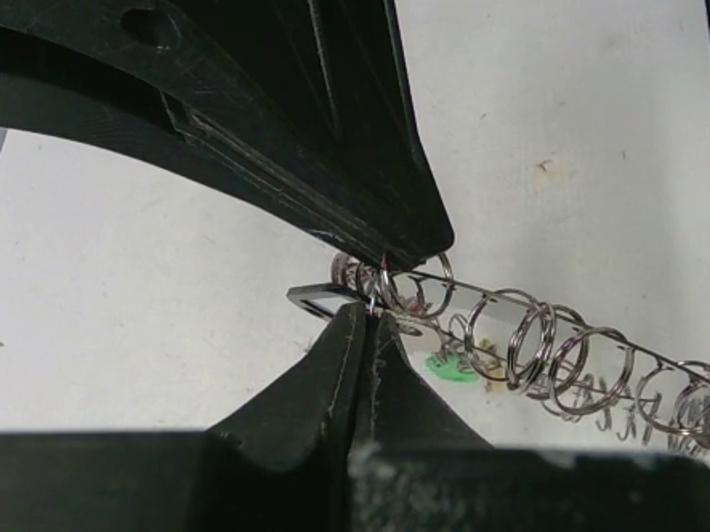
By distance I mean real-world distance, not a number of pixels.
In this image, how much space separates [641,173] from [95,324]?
443 millimetres

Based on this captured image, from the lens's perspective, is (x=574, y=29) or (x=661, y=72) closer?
(x=661, y=72)

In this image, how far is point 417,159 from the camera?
0.139m

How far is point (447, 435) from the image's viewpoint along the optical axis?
7.8cm

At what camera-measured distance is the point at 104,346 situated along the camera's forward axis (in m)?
0.532

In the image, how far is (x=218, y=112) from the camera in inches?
4.41

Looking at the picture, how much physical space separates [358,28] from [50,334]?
1.704 ft

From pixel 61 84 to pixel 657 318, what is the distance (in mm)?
325

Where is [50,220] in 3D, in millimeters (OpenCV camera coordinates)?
(-295, -45, 623)

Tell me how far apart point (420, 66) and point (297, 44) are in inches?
14.71

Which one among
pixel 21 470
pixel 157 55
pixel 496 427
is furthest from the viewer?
pixel 496 427

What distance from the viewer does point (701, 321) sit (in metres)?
0.332

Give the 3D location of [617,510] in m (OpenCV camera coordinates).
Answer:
(0.013, 0.012, 0.031)

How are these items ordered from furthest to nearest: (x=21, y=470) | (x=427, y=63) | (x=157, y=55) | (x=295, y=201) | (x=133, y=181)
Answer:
(x=133, y=181) > (x=427, y=63) > (x=295, y=201) > (x=157, y=55) > (x=21, y=470)

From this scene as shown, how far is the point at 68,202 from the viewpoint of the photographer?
2.029 feet

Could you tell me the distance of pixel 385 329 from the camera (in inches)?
5.03

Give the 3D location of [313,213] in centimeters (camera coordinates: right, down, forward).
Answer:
(-0.9, -1.1, 13.4)

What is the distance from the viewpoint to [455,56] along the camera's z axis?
465mm

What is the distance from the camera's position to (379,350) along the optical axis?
115 millimetres

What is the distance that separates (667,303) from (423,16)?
0.952ft

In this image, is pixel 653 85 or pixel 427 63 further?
pixel 427 63

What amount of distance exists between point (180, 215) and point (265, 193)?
1.417 feet

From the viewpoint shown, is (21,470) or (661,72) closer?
(21,470)
